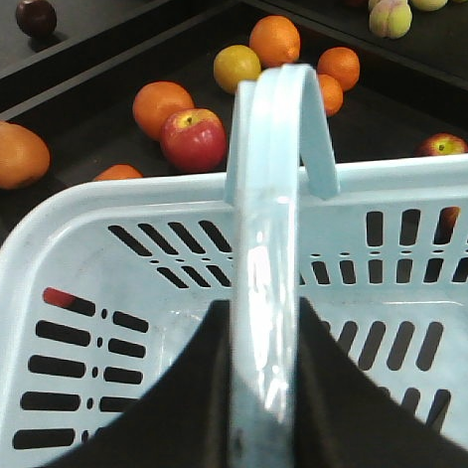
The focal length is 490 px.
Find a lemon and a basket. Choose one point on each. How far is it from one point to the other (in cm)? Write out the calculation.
Lemon: pixel (235, 65), depth ~ 80.8 cm
Basket: pixel (465, 326), depth ~ 31.0 cm
Gap across the image ~ 35.4 cm
Depth gap = 80.8 - 31.0 = 49.8 cm
Total distance = sqrt(gap across the image**2 + depth gap**2) = sqrt(35.4**2 + 49.8**2) = 61.1 cm
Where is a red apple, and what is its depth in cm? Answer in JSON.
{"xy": [441, 144], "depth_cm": 65.0}
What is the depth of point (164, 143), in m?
0.69
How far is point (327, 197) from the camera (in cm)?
22.4
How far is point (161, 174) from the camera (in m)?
0.73
